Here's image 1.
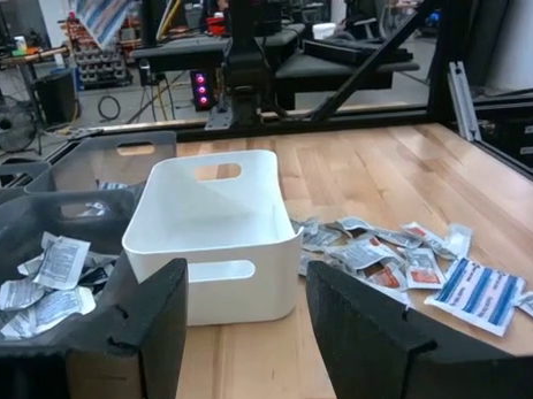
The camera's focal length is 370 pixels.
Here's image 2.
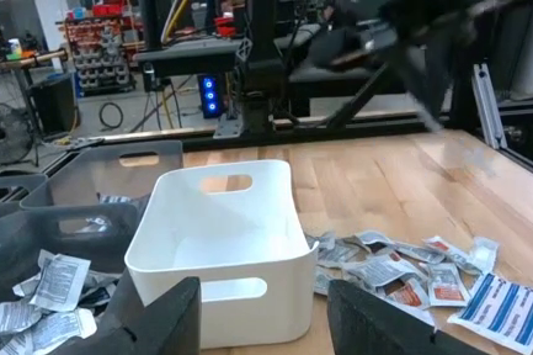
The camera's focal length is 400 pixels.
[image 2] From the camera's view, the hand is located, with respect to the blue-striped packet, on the left.
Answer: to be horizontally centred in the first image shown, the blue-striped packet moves left.
